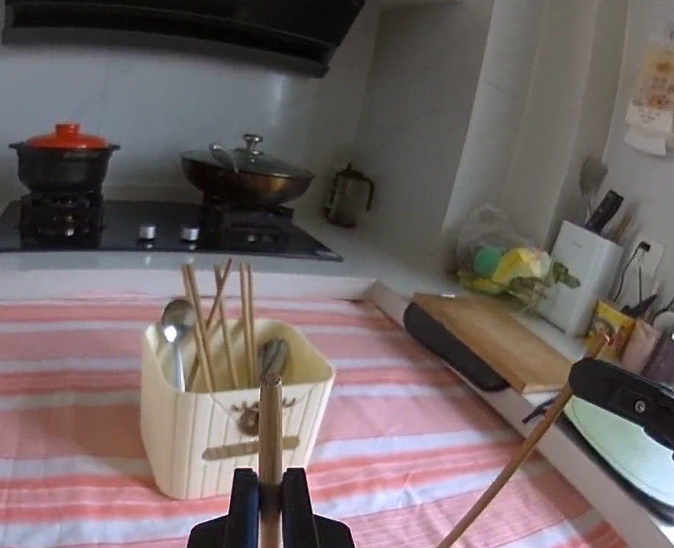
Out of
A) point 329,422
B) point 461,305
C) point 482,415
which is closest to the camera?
point 329,422

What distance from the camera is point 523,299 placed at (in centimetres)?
105.1

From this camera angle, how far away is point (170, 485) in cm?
36.8

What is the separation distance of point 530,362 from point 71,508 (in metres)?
0.693

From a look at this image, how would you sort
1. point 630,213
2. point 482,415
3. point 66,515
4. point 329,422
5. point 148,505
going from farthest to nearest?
point 630,213 → point 482,415 → point 329,422 → point 148,505 → point 66,515

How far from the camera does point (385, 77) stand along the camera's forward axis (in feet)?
4.449

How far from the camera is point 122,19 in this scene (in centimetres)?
95.0

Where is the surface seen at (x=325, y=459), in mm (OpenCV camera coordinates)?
(-10, 203, 484)

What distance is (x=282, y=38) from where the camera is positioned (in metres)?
1.158

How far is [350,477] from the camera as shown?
0.467 meters

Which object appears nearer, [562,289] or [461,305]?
[461,305]

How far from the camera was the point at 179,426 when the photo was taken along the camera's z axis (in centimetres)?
34.6

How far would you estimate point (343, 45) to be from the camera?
4.452 ft

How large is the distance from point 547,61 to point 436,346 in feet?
2.776

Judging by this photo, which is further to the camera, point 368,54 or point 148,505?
point 368,54

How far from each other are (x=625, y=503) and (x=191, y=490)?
0.524 meters

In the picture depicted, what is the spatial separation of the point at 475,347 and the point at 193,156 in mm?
716

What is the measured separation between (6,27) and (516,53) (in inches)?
49.32

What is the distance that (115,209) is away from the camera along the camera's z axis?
105.0cm

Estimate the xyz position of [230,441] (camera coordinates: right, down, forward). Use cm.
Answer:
(-9.0, 14.3, 37.4)

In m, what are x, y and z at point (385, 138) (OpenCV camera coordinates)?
(0.152, -0.408, 1.351)

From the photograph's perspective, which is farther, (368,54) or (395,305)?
(368,54)

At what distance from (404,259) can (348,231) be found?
228 millimetres
